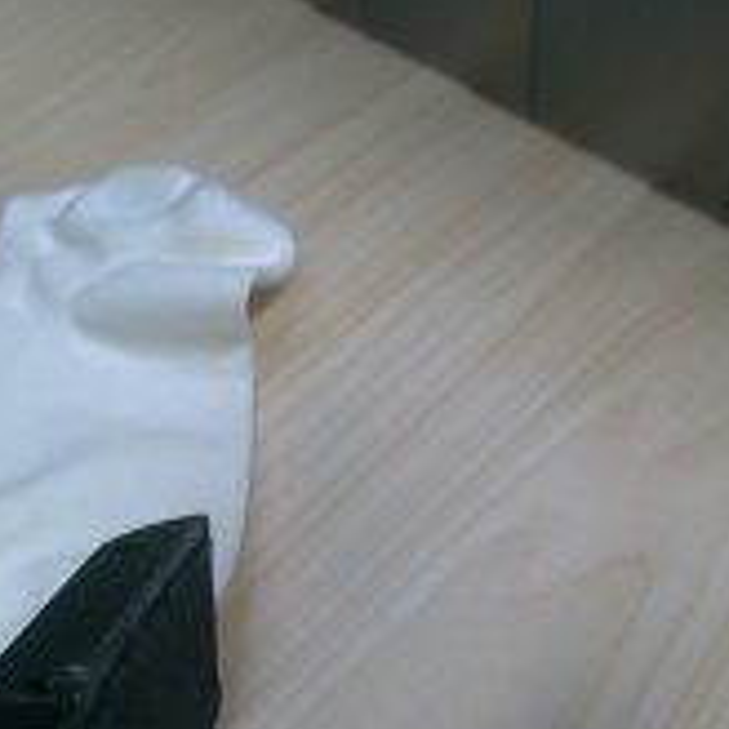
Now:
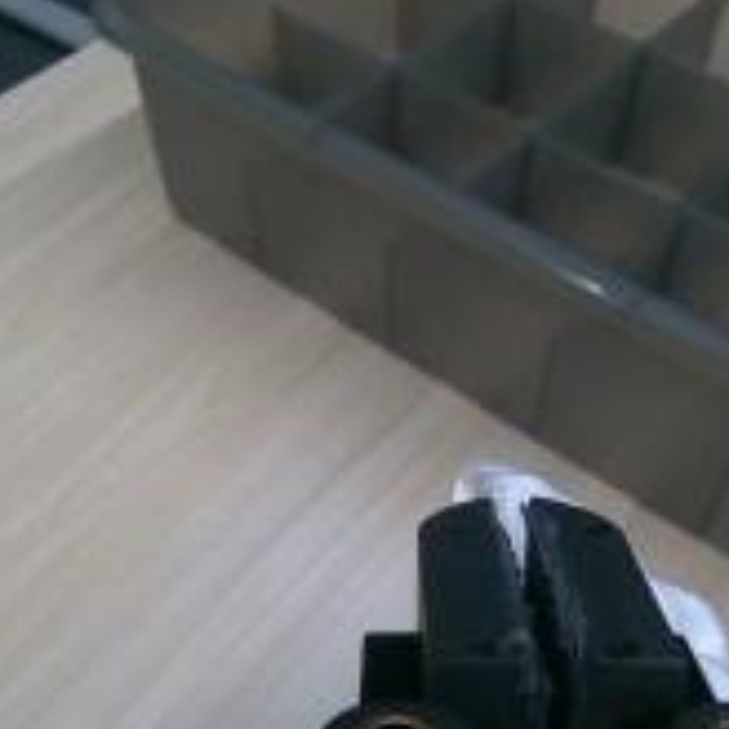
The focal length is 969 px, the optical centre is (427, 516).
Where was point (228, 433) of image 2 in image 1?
[167, 111]
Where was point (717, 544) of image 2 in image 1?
out of view
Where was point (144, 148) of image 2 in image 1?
out of view
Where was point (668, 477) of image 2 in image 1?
[686, 131]
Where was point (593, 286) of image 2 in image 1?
out of view
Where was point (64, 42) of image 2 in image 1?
out of view
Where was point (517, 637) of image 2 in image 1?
on the gripper
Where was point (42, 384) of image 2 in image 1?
out of view
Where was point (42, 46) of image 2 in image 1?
out of view
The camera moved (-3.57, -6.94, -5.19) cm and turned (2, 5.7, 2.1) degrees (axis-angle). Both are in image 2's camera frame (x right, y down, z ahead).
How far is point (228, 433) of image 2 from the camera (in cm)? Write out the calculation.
Same point in image 1: (167, 111)
Lens distortion: small
With the camera's turn undone = (167, 111) rotated by (-2, -5.7, -2.1) degrees = (50, 149)
Disparity in y = 149 − 433 = -284 px
Pixels from centre = 149 − 516 = -367 px
Depth = (focal length × move down − pixels from centre × move ahead) ÷ disparity = (969 × (-6.94) − (-367) × (-5.19)) ÷ (-284) = (-6724.86 − 1904.73) ÷ (-284) = -8629.59 ÷ (-284) = 30.4 cm
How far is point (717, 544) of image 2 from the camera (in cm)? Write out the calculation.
Same point in image 1: out of view, so can't triangulate
Depth by eye ≈ 28.5 cm
